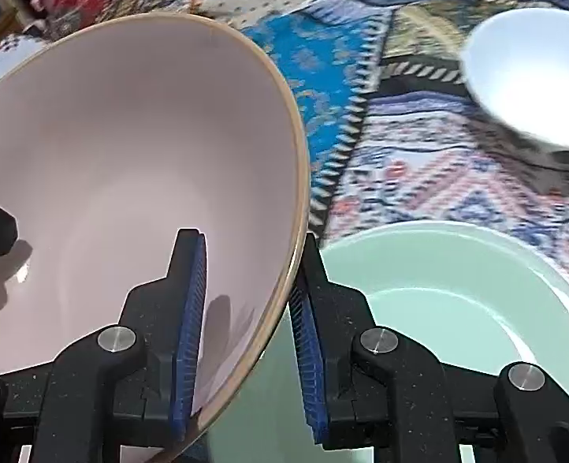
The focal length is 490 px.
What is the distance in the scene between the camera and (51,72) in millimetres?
147

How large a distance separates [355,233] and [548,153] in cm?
12.3

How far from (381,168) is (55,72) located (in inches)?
8.12

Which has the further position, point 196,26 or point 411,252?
point 411,252

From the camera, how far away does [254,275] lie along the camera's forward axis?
0.120 m

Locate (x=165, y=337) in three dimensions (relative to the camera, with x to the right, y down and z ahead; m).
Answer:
(-0.020, 0.019, 0.081)

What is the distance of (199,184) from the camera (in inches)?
5.61

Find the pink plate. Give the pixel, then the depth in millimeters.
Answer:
(104, 175), 156 millimeters

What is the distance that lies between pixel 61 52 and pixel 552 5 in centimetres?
46.5

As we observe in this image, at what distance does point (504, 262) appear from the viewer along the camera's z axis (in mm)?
227

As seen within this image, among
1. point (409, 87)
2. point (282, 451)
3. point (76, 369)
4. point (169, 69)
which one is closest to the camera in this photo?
point (76, 369)

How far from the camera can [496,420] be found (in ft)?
0.227

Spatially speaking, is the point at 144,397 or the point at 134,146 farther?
the point at 134,146

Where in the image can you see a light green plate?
(489, 310)

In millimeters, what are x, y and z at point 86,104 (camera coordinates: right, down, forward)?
(-67, -41, 151)

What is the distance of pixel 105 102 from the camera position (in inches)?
5.91

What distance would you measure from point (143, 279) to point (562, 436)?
12.0cm

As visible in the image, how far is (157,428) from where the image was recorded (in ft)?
0.222

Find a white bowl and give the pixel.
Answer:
(557,84)

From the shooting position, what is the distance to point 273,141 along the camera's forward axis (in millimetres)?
117
